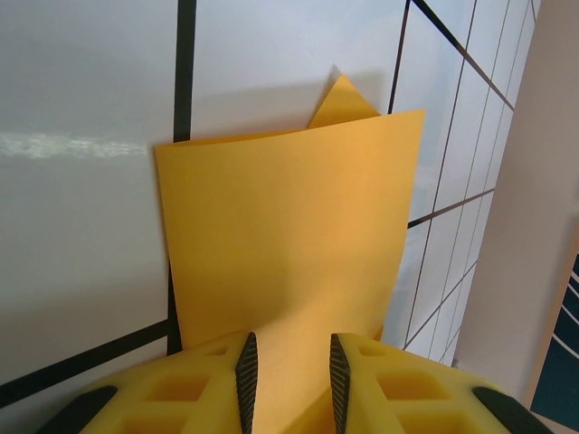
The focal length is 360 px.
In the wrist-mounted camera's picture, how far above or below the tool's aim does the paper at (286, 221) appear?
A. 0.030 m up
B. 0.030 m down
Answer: A
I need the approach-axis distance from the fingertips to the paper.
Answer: 0.014 m
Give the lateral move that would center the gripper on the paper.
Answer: 0.002 m to the left
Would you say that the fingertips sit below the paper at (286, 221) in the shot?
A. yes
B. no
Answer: A
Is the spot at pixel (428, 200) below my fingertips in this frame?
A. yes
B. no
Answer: B
